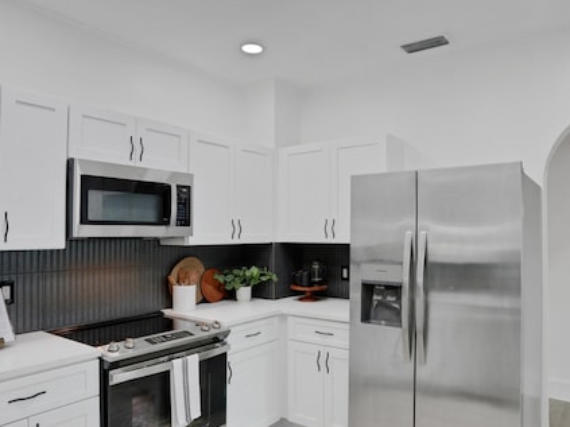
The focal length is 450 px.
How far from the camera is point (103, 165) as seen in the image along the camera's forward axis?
2.58 meters

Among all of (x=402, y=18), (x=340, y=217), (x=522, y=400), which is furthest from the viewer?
(x=340, y=217)

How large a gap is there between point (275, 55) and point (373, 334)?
6.92 feet

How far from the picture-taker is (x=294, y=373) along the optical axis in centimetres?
319

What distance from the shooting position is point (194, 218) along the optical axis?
312 centimetres

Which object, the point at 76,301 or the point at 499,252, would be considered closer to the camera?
the point at 499,252

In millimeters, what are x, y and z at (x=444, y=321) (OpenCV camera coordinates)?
(840, 569, 2291)

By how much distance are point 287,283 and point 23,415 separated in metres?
2.24

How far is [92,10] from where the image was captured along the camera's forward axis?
274cm

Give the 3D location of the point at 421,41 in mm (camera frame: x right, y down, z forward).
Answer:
(936, -1178, 3054)

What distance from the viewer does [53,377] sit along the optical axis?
6.65ft

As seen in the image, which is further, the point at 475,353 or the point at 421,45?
the point at 421,45

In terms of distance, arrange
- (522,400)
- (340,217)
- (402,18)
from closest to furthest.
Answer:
(522,400) → (402,18) → (340,217)

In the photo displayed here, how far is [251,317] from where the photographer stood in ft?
9.86

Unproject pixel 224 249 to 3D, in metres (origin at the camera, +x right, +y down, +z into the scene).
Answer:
(-0.49, 0.30, 3.72)

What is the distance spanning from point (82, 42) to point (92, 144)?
804 millimetres

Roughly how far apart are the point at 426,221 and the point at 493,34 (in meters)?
1.47

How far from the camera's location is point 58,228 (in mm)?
2432

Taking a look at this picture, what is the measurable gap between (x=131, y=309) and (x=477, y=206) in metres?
2.26

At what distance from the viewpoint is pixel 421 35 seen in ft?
9.75

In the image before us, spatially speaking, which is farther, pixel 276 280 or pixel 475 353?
pixel 276 280

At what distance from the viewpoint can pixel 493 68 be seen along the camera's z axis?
307 cm

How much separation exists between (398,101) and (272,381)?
2.34 metres
